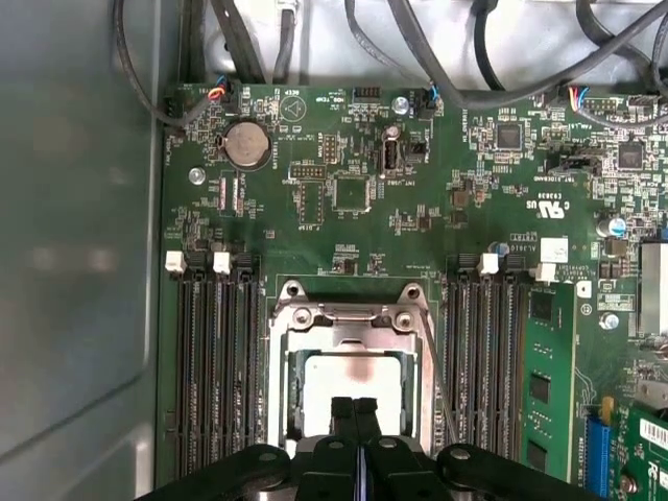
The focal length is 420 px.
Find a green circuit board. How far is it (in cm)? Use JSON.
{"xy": [523, 180], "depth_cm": 19.4}
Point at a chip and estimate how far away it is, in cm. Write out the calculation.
Position in the image: (508, 133)
Edge pixels: (509, 123), (509, 149)
Apparent span = 149 - 123 = 26 px
Physical span: about 1.2 cm
Distance = focal length * physical span / apparent span = 420 * 1.2 / 26 = 19.4 cm
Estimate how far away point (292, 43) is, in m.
0.209
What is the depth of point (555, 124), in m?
0.195
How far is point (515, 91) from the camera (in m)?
0.188
